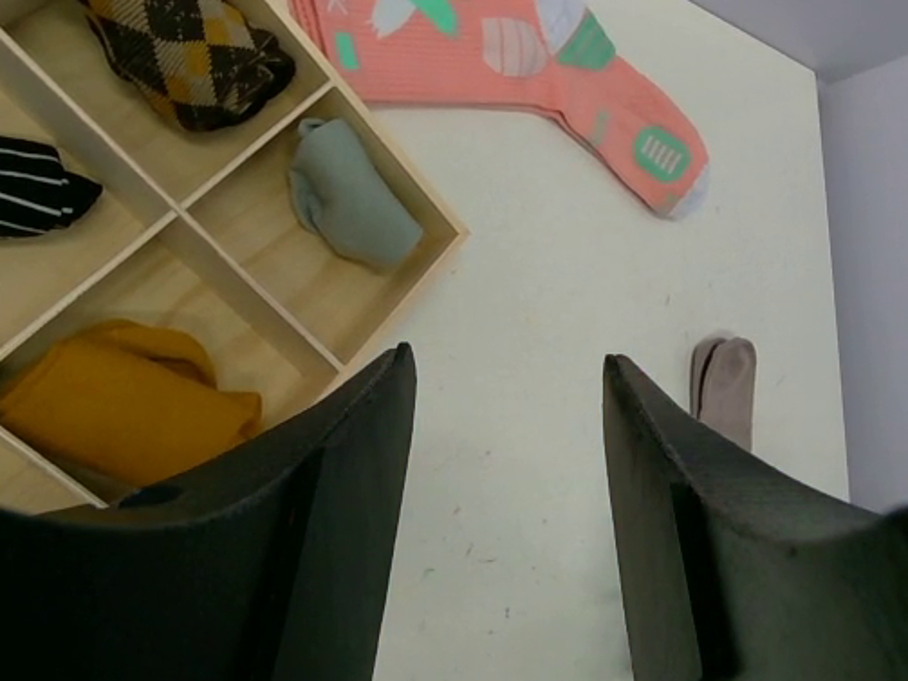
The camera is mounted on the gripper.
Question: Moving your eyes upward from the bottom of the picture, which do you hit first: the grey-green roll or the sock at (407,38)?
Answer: the grey-green roll

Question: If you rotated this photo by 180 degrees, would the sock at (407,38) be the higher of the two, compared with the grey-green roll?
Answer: no

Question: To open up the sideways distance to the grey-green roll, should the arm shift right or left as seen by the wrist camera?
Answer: right

